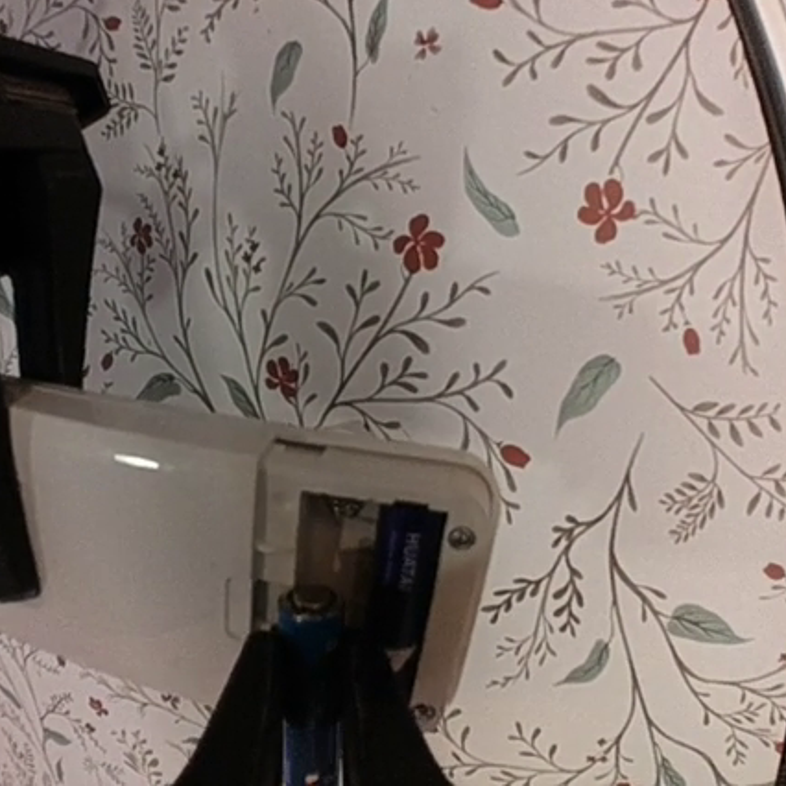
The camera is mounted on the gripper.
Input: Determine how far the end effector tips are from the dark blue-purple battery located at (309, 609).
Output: around 14 millimeters
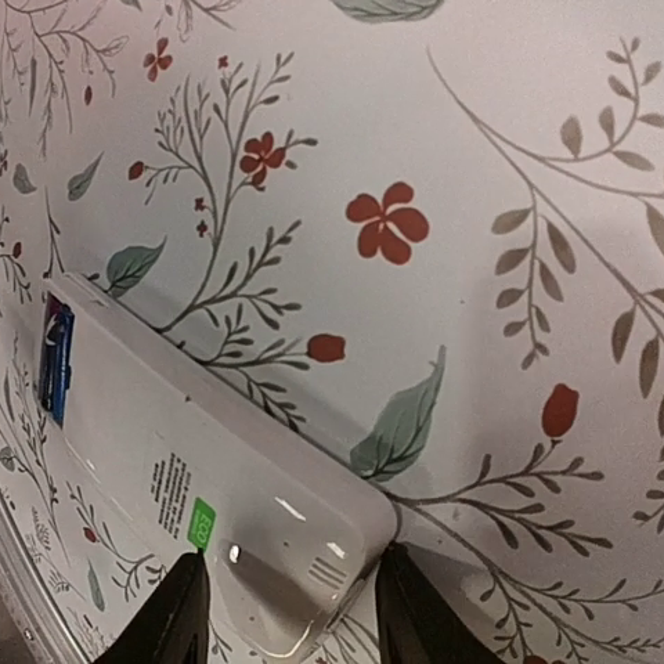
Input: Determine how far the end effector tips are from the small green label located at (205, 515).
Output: around 24 millimeters
